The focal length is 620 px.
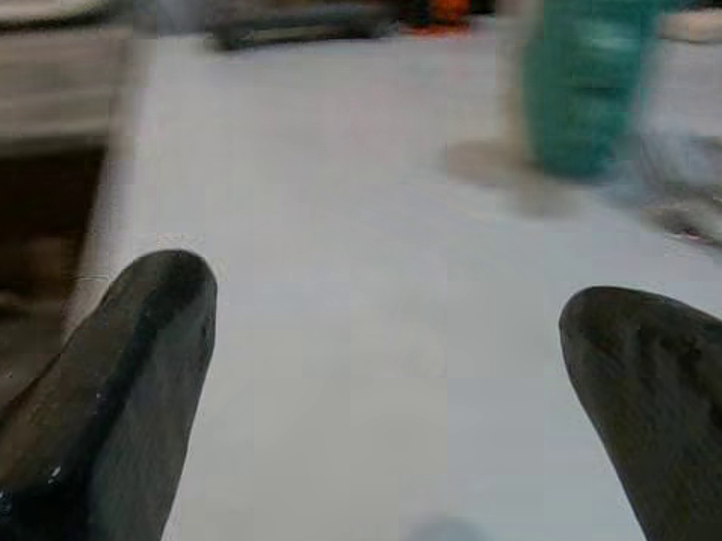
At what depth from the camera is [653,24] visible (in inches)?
10.85

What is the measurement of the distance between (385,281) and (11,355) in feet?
2.760

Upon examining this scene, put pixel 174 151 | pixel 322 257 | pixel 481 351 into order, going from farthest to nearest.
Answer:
1. pixel 174 151
2. pixel 322 257
3. pixel 481 351

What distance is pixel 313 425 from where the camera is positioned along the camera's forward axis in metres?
0.178

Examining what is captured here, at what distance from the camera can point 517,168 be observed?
1.130ft

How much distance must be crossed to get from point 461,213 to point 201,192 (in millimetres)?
134

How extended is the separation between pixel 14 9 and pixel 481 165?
0.643 metres

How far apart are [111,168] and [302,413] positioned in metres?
0.314

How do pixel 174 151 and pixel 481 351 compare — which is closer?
pixel 481 351

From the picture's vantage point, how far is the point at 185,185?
33.1cm

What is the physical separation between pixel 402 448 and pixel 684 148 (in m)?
0.296

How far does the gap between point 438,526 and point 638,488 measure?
0.076 m

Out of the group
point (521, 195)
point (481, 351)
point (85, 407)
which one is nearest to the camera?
point (85, 407)

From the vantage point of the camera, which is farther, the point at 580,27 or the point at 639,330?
the point at 580,27

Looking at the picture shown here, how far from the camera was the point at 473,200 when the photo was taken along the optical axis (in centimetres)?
31.0

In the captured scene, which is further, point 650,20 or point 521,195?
point 521,195

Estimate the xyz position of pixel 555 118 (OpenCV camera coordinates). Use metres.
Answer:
(0.099, -0.077, 0.312)

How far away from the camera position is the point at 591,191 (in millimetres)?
320

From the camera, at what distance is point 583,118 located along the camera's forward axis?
0.297m

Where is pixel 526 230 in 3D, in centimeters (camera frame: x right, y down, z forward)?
(7.6, -1.8, 28.2)

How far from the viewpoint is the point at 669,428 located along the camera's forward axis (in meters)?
0.076

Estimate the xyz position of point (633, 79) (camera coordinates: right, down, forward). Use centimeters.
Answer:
(12.8, -8.9, 28.5)

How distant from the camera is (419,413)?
0.182m
